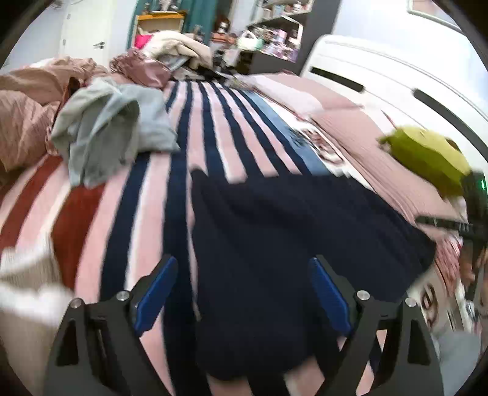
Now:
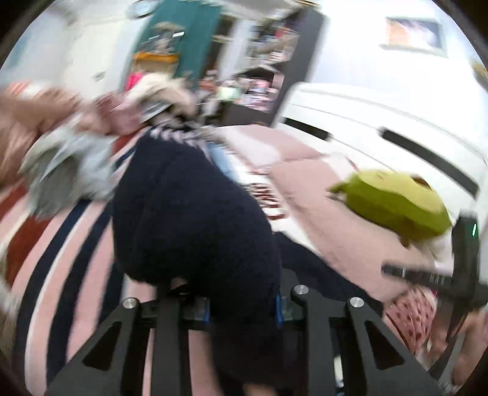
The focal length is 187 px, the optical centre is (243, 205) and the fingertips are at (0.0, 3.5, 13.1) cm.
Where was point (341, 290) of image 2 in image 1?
[403, 232]
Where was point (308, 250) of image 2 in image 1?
[372, 192]
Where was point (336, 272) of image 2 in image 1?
[396, 211]
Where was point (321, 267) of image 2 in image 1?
[387, 207]
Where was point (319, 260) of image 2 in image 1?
[382, 200]
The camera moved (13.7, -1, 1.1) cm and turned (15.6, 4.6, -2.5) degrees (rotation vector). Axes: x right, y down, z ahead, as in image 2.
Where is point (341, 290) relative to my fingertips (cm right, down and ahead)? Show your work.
In image 1: (403, 232)
Lens distortion: too large to triangulate
Estimated depth: about 26.7 cm
Right of the camera: about 17.0 cm
Down from the camera: about 14.8 cm
Offset = (right, down, depth) - fingertips = (17.0, 14.8, 26.7) - (0.0, 3.5, 13.1) = (17.0, 11.3, 13.6) cm
Between the fingers? no
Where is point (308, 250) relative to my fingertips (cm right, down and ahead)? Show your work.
In image 1: (372, 192)
Lens distortion: too large to triangulate
Estimated depth: about 35.7 cm
Right of the camera: about 13.3 cm
Down from the camera: about 9.3 cm
Offset = (right, down, depth) - fingertips = (13.3, 9.3, 35.7) - (0.0, 3.5, 13.1) = (13.3, 5.8, 22.6) cm
Between the fingers? no
